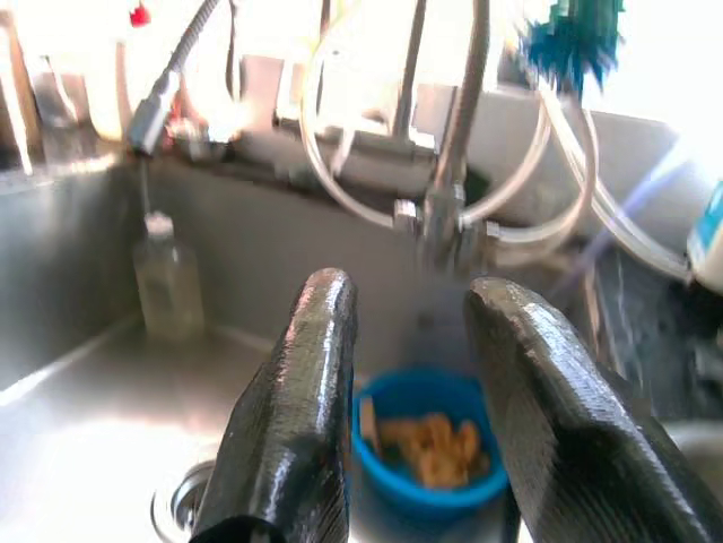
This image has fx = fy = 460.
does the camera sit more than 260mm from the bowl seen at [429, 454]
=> Yes
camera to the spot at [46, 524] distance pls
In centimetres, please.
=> 37.5cm
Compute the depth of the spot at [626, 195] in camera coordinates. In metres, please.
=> 0.392m
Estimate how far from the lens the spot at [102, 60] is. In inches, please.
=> 20.9in
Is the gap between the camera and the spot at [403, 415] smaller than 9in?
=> No
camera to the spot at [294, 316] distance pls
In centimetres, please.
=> 7.8cm
